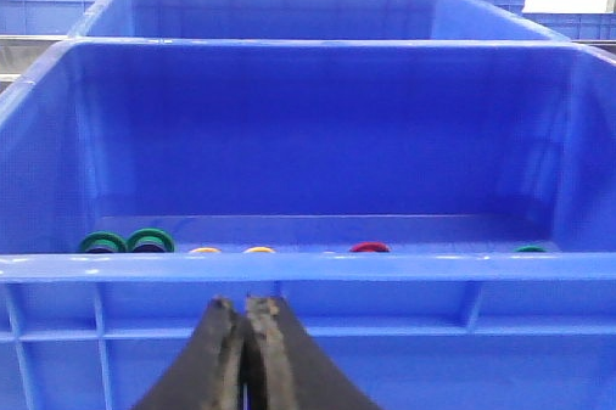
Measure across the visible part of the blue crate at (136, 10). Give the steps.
Real size ≈ 42.1 cm
Edge pixels: (89, 9), (515, 16)
Size in pixels = sqrt((515 - 89)^2 + (16 - 9)^2) = 426 px
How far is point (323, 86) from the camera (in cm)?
48.1
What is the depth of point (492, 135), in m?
0.51
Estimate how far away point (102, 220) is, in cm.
51.8
